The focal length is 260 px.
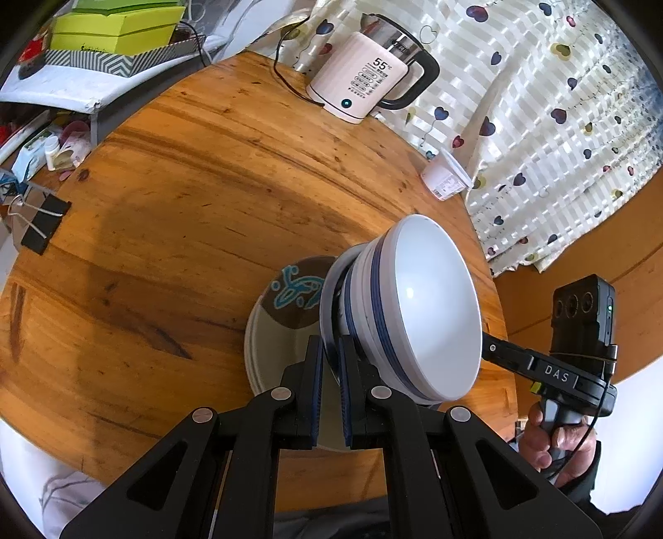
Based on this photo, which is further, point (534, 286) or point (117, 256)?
point (534, 286)

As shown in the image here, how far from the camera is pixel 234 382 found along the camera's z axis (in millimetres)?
152

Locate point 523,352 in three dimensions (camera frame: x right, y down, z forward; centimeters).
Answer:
(14.0, 5.4, 14.0)

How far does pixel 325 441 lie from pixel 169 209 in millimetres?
206

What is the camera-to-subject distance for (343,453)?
0.555 ft

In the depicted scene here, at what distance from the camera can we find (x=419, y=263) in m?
0.169

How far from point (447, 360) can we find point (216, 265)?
0.582 feet

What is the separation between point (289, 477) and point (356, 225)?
0.269m

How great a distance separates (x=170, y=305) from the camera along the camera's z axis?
148 mm

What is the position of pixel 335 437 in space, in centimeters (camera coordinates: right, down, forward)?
(0.4, 10.0, 13.8)

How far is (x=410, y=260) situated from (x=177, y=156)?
0.755 ft

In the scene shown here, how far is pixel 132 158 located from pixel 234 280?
0.524 ft

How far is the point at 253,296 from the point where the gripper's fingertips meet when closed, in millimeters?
84

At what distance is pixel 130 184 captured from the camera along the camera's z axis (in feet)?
0.513

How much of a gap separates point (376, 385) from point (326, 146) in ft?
1.168

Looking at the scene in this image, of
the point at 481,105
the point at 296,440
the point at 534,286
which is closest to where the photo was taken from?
the point at 296,440

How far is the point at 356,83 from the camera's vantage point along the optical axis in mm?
375

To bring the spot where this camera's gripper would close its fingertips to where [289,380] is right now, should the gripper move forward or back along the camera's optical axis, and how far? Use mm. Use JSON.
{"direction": "back", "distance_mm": 43}

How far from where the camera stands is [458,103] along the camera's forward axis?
0.547m

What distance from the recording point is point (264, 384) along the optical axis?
0.131 metres

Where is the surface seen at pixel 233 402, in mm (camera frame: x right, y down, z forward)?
(-63, 82, 146)

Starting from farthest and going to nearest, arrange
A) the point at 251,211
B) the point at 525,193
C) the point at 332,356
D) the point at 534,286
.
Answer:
the point at 534,286 → the point at 525,193 → the point at 251,211 → the point at 332,356

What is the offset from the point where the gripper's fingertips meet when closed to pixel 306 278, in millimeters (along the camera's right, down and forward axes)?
(-17, -34, 53)

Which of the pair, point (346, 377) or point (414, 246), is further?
point (414, 246)

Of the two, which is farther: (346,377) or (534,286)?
(534,286)

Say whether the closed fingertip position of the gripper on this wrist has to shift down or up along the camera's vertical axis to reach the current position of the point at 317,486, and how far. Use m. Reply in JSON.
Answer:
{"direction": "down", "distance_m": 0.123}

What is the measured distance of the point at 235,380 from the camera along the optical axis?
15.3 centimetres
